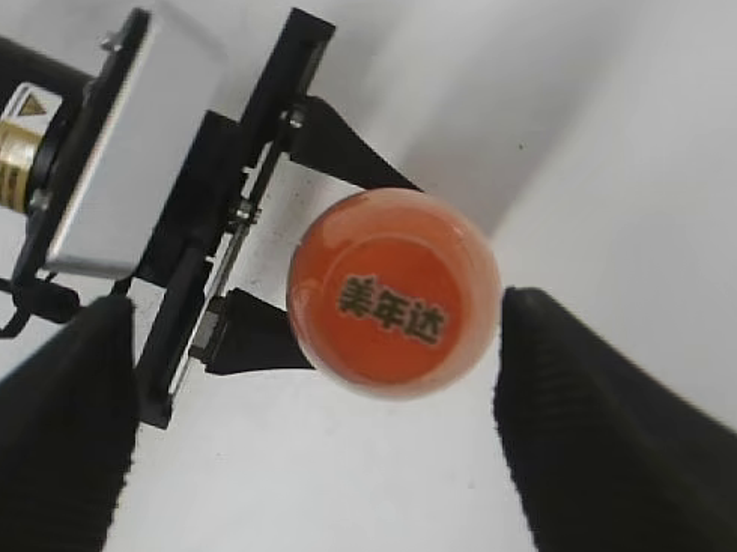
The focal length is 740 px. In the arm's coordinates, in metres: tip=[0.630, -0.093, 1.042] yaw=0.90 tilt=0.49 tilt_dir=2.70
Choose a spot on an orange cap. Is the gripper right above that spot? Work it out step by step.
Orange cap: pixel (394, 291)
Going straight down, the gripper lands at: (336, 325)
Gap right in the picture ~ 0.012 m
Gap up in the picture ~ 0.007 m
Picture right, in the arm's axes = (cos(yaw), sin(yaw)) = (cos(0.90), sin(0.90)) = (0.622, 0.783)
Picture up, in the arm's axes = (-sin(yaw), cos(yaw)) = (-0.783, 0.622)
Move = gap right * picture right + gap up * picture up = 0.012 * (0.622, 0.783) + 0.007 * (-0.783, 0.622) = (0.002, 0.014) m
New position = tip + move = (0.630, -0.093) + (0.002, 0.014) = (0.632, -0.079) m
Distance to move = sqrt(0.002**2 + 0.014**2) = 0.014 m
Lined up (within 0.02 m)? 0.014 < 0.02, so yes
